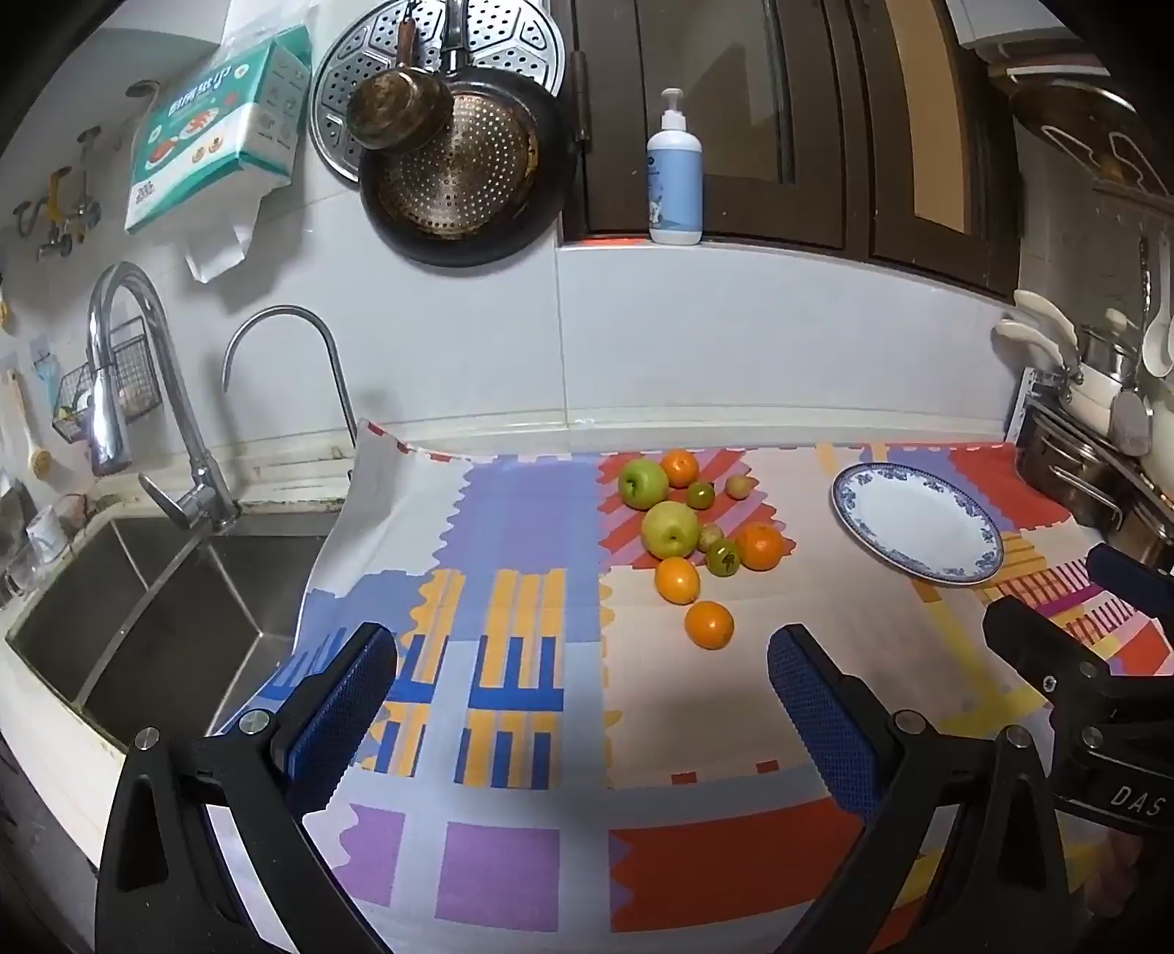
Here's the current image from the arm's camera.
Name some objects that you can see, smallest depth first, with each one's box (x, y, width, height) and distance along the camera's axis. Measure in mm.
orange fruit: [685, 601, 49, 49]; 285 mm
orange fruit: [655, 557, 45, 48]; 324 mm
black frying pan: [359, 0, 218, 267]; 345 mm
green apple: [706, 538, 35, 40]; 346 mm
orange fruit: [734, 522, 58, 49]; 349 mm
green apple: [641, 500, 59, 59]; 356 mm
blue and white plate: [832, 462, 172, 124]; 394 mm
green apple: [618, 458, 51, 53]; 421 mm
green apple: [686, 481, 29, 29]; 429 mm
green apple: [725, 475, 31, 25]; 440 mm
orange fruit: [660, 448, 39, 41]; 459 mm

